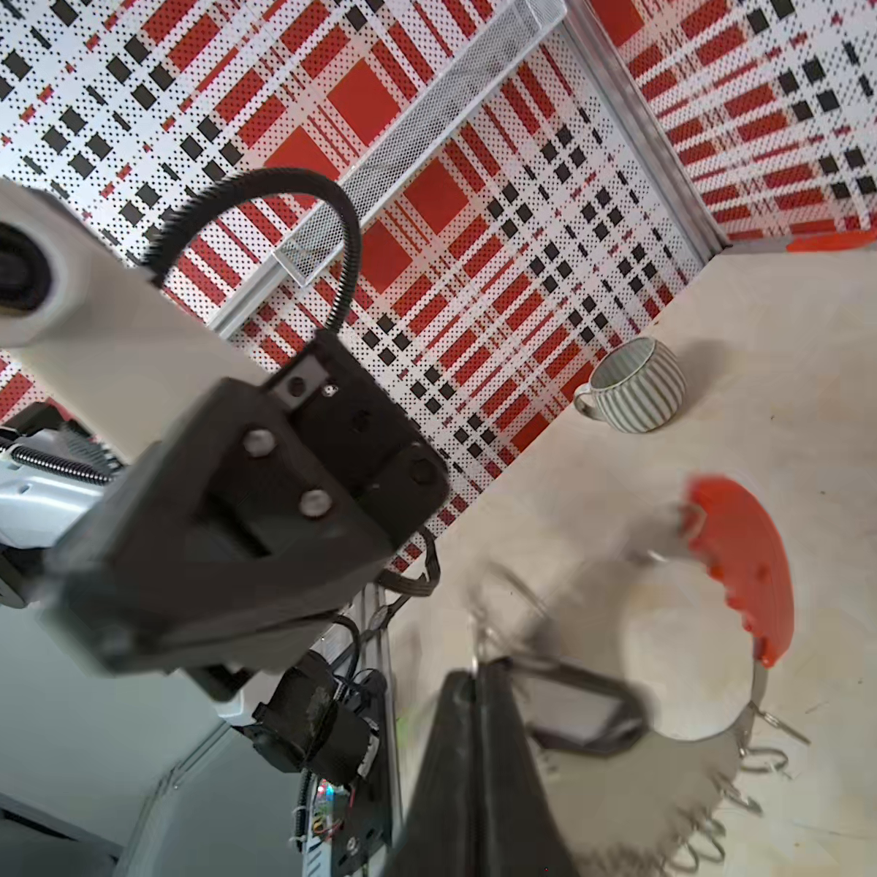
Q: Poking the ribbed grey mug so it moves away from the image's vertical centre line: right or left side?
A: left
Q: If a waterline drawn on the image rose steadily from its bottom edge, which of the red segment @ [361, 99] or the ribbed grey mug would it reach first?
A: the ribbed grey mug
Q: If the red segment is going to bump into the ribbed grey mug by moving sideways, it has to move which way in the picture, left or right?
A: right
